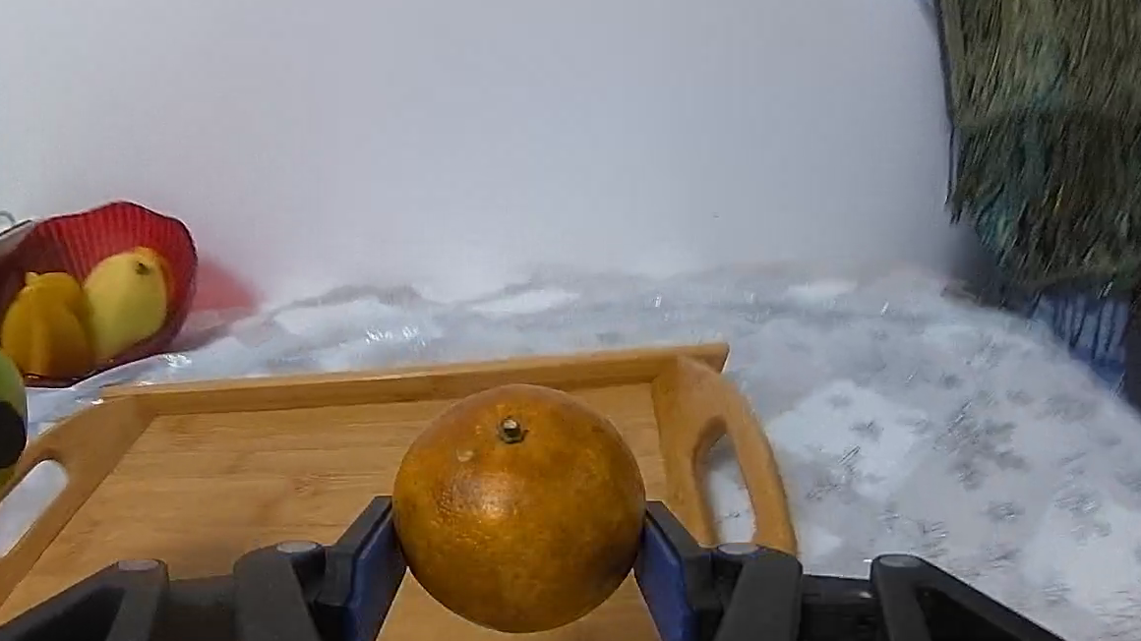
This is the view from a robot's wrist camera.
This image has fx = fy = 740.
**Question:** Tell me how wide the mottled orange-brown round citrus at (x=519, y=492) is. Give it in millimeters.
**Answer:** 45 mm.

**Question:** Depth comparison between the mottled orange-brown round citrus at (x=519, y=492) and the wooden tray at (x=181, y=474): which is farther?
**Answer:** The wooden tray.

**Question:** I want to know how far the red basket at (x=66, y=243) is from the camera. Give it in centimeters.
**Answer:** 63.8 cm.

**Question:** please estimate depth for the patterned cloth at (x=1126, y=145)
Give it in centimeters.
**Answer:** 46.6 cm.

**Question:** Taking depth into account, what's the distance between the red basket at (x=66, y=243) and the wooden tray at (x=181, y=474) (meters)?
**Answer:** 0.428 m.

